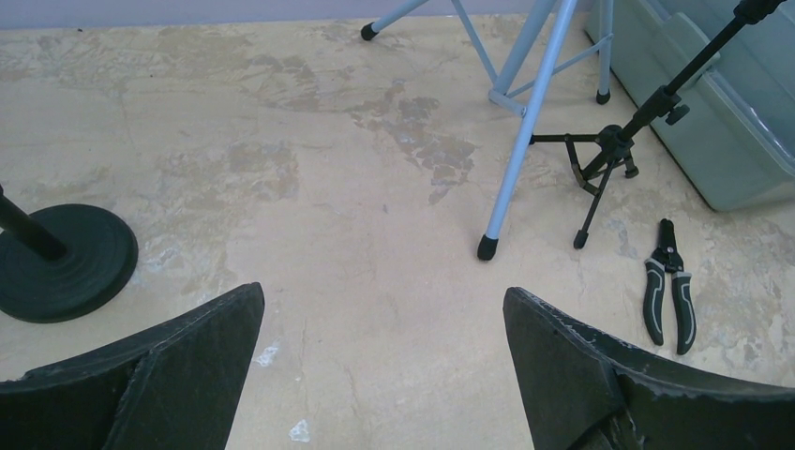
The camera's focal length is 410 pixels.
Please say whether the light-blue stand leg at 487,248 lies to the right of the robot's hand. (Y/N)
Y
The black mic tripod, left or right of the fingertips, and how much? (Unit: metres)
Right 0.243 metres
